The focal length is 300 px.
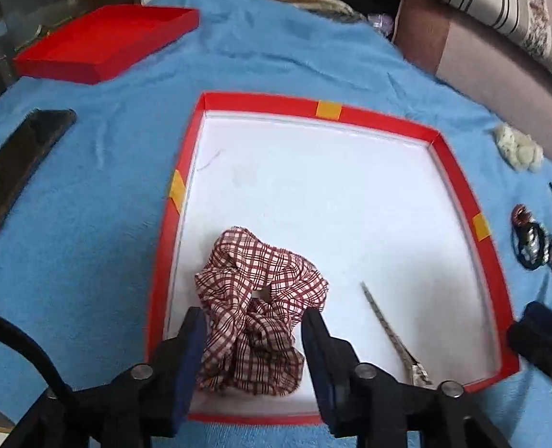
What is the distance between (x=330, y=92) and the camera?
33.7cm

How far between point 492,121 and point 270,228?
0.529m

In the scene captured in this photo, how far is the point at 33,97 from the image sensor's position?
0.886ft

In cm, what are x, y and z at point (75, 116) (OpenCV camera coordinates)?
(-21.1, -11.9, 24.7)

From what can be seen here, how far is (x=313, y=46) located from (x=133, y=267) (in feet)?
1.389

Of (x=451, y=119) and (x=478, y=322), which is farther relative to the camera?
(x=451, y=119)

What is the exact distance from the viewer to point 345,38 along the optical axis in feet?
1.458

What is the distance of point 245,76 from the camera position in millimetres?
326

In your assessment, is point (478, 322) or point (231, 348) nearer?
point (231, 348)

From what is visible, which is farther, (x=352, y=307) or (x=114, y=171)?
(x=114, y=171)

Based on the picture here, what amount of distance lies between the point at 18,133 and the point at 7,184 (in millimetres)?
81

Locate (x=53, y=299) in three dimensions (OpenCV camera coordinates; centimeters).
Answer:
(-15.1, 5.0, 15.5)

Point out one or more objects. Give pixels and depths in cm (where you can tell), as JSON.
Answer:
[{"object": "plaid scrunchie", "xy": [259, 317]}, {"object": "dark phone", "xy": [17, 170], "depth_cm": 19.5}, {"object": "slim metal hair clip", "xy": [393, 340], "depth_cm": 17.5}, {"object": "blue towel", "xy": [103, 282], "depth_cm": 16.9}, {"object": "red lid", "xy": [103, 44], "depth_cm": 35.7}, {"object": "red-rimmed tray", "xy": [455, 168], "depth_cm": 27.0}]

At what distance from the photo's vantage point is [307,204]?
8.84 inches

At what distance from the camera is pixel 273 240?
0.203 meters

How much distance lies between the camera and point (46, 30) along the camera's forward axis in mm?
499

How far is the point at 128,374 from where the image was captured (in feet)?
0.229

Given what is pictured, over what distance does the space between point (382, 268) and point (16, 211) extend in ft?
1.002
